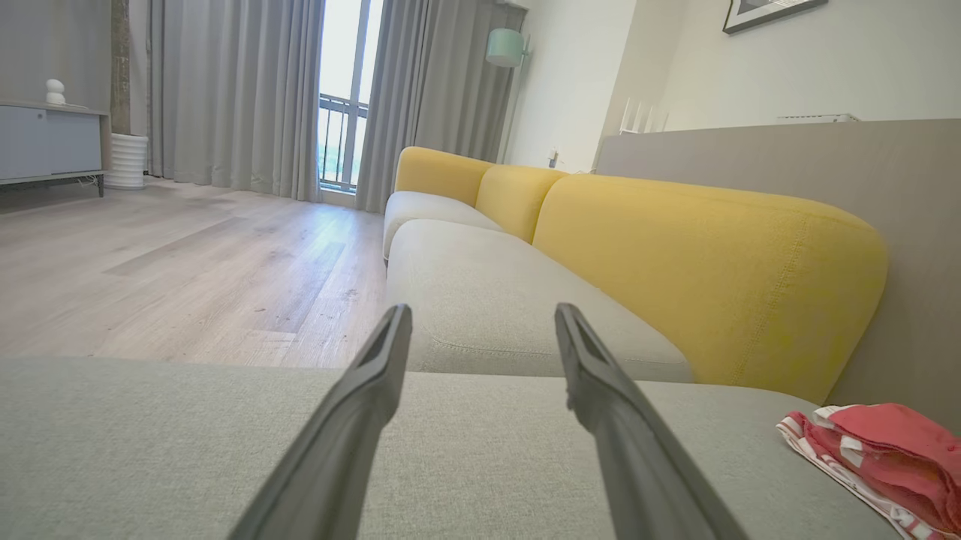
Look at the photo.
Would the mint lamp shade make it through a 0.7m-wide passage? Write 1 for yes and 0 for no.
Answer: 1
